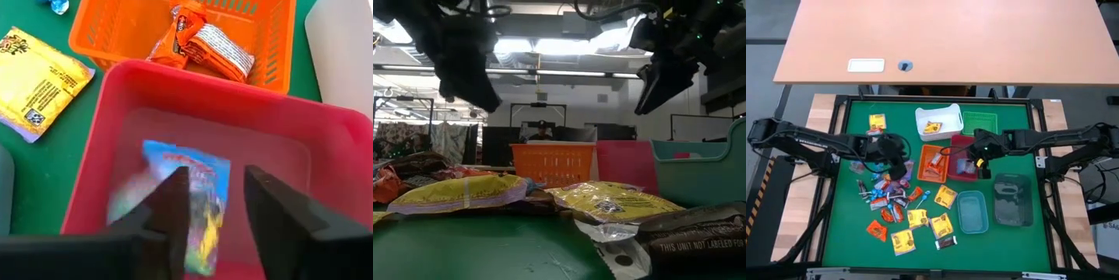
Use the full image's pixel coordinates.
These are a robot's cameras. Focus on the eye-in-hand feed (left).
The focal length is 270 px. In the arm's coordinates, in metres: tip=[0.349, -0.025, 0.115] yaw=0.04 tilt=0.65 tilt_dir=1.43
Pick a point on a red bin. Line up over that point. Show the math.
Red bin: pixel (341, 153)
Where the gripper would land: (182, 198)
Gap right in the image ≈ 0.118 m
Gap up in the image ≈ 0.032 m
Image right, in the arm's axes = (cos(yaw), sin(yaw)) = (cos(0.04), sin(0.04)) = (0.999, 0.040)
Image up, in the arm's axes = (-sin(yaw), cos(yaw)) = (-0.040, 0.999)
Move = gap right × image right + gap up × image up = 0.118 × (0.999, 0.040) + 0.032 × (-0.040, 0.999) = (0.117, 0.037) m
New position = tip + move = (0.349, -0.025) + (0.117, 0.037) = (0.466, 0.012) m
Length of the move = √(0.117² + 0.037²) = 0.123 m
Lined up before the move (within 0.02 m)? 0.123 ≥ 0.02, so no
